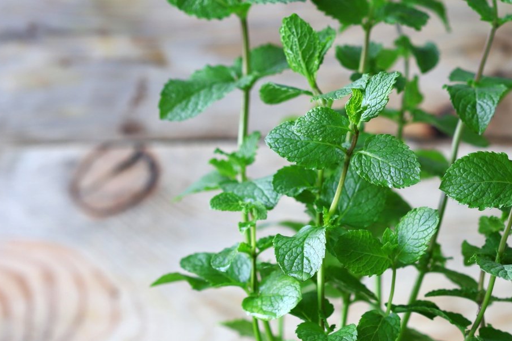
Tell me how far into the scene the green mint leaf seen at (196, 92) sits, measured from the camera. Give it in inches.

It's 17.9 in away.

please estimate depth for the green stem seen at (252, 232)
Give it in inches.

Around 16.8 in.

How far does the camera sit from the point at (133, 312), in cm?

It's about 66.9 cm away.

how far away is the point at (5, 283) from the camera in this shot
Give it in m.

Close to 0.668 m.

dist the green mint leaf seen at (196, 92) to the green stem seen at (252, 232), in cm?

That's roughly 7.2 cm.

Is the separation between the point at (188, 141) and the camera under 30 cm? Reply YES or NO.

NO.

